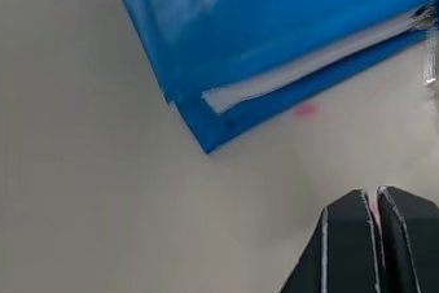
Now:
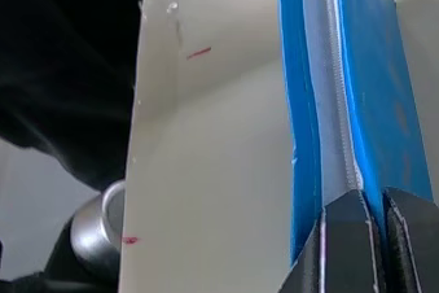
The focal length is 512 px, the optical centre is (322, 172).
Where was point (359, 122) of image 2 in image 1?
moved
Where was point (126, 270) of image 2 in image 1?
out of view
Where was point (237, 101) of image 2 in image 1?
out of view
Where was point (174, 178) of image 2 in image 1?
out of view
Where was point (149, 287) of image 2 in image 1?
out of view
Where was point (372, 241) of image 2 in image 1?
on the gripper
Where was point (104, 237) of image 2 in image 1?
out of view
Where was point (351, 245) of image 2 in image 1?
on the gripper
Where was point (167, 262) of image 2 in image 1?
out of view
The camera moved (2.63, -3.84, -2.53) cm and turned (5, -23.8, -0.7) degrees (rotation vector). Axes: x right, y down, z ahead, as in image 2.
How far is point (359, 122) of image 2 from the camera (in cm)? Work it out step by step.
Same point in image 1: it moved, so can't triangulate
Depth by eye: about 10.2 cm
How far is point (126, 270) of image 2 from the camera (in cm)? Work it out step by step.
Same point in image 1: out of view, so can't triangulate
Depth by eye: about 22.0 cm
